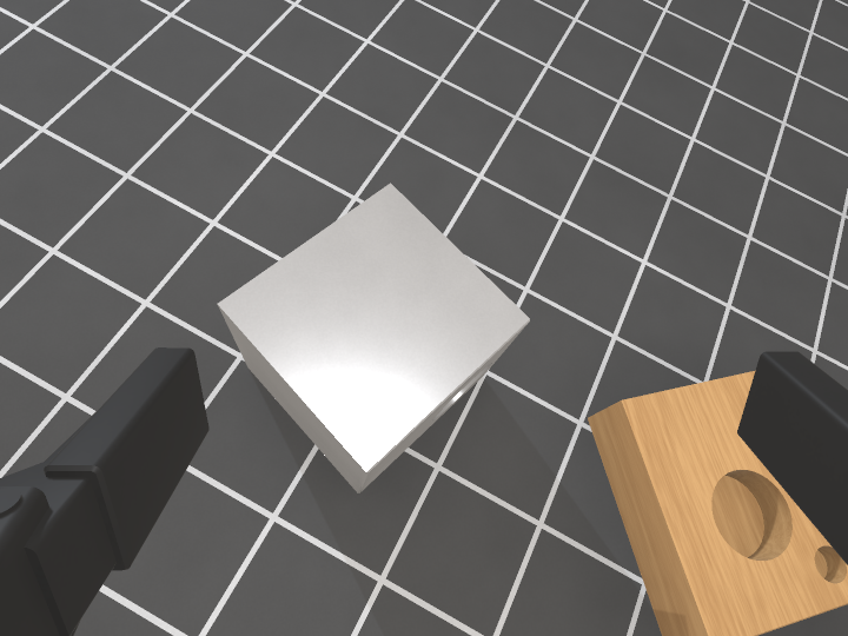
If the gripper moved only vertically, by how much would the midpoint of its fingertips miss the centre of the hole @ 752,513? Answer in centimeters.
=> About 12.7 cm.
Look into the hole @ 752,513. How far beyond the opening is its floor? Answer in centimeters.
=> About 1.5 cm.
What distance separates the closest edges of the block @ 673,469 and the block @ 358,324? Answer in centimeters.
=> About 4.9 cm.
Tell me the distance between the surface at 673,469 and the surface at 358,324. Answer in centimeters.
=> About 12.9 cm.
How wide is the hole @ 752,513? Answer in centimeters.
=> About 3.2 cm.
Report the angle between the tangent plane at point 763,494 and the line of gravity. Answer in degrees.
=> About 0°.
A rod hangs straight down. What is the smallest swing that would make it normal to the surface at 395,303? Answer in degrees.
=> About 0°.
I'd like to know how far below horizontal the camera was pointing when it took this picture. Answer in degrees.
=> About 66°.
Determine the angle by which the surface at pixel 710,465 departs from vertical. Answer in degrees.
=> About 90°.
